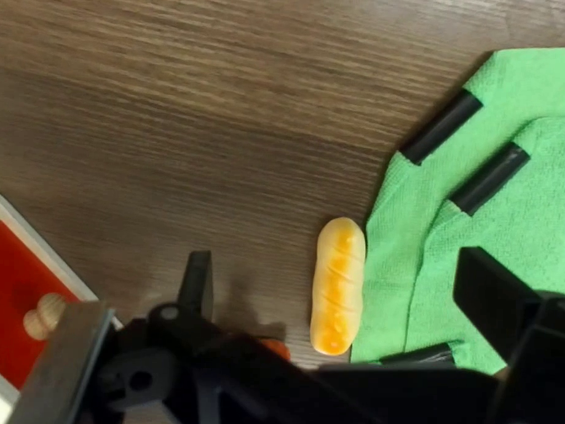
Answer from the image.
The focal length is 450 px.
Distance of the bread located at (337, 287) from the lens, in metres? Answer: Approx. 0.294 m.
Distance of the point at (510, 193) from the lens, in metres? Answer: Approx. 0.295 m.
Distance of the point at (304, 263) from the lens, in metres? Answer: Approx. 0.311 m.
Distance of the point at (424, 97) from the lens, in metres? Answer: Approx. 0.273 m.
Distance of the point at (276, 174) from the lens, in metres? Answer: Approx. 0.286 m.
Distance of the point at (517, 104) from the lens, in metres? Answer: Approx. 0.275 m.
